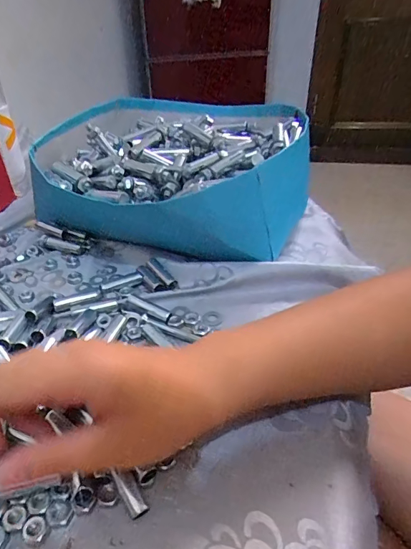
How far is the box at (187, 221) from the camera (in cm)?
46.7
